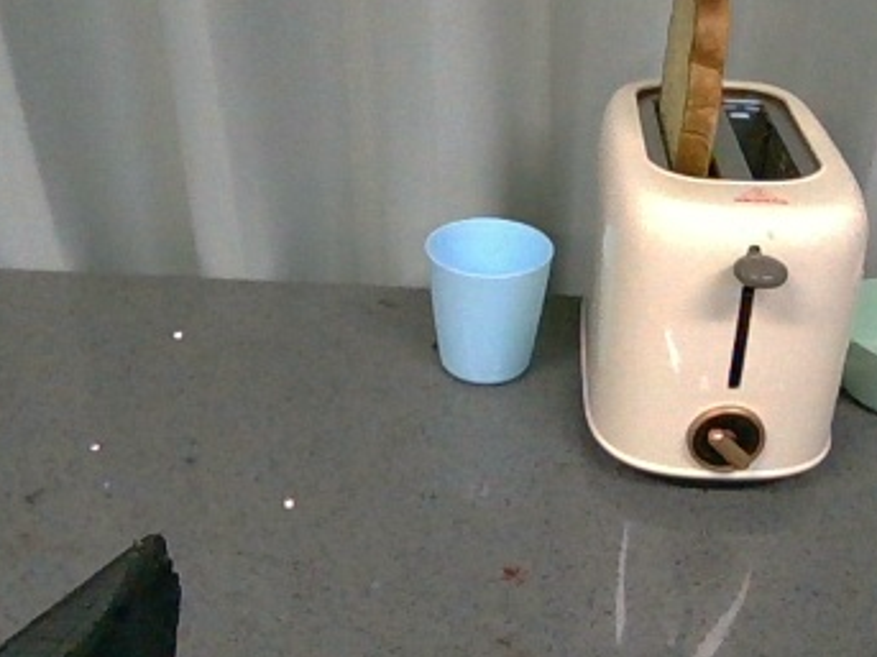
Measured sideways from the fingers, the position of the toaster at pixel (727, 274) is 98 millimetres to the right.
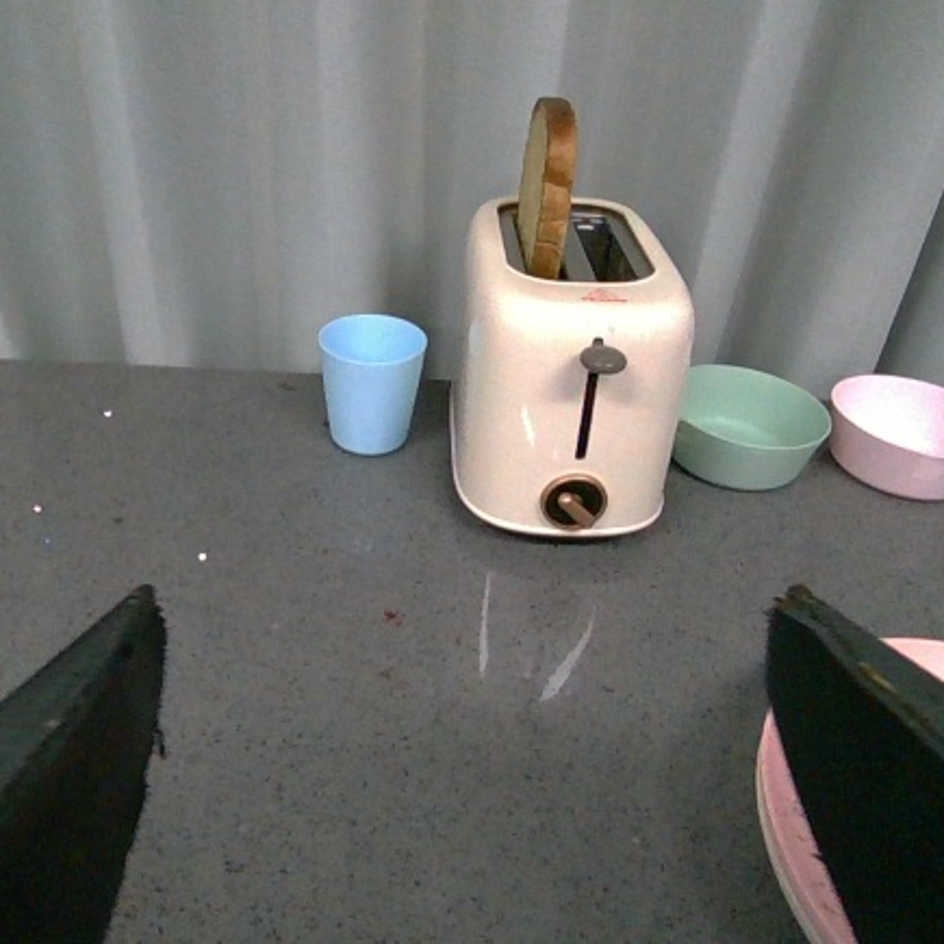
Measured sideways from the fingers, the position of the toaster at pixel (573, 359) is 98 millimetres to the right.
